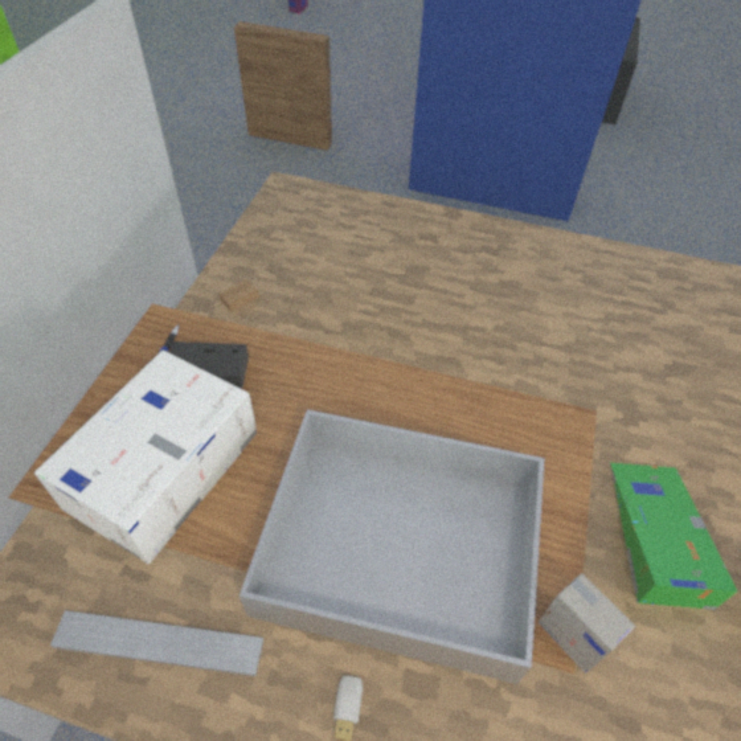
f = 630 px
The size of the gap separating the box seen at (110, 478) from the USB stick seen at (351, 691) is 191 mm.
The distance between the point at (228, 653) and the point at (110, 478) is 169 mm.
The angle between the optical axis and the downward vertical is 39 degrees.
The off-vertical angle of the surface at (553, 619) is 0 degrees.
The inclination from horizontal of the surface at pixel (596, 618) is 0 degrees.
